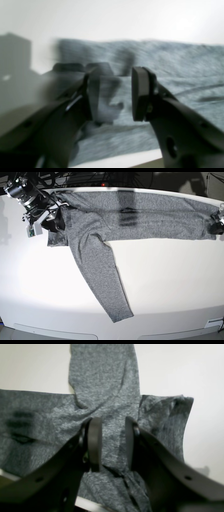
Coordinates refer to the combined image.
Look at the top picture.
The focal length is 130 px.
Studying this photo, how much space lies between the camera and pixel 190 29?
193 mm

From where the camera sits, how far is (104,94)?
0.529 ft

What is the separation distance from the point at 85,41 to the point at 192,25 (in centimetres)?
16.8

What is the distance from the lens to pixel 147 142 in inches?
7.28

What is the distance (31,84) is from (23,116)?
0.037 m

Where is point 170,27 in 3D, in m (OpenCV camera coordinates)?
(0.087, -0.084, 0.183)

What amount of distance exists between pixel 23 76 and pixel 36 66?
17 mm

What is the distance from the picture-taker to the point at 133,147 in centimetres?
18.2

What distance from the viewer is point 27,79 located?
0.469 feet

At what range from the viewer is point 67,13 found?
0.488 ft

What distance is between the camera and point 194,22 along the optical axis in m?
0.193

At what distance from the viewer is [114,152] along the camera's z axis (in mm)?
177

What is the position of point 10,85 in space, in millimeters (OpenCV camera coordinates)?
(-107, 2, 139)

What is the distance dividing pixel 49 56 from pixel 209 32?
248mm

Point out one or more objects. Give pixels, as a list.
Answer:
- cloth (200, 77)
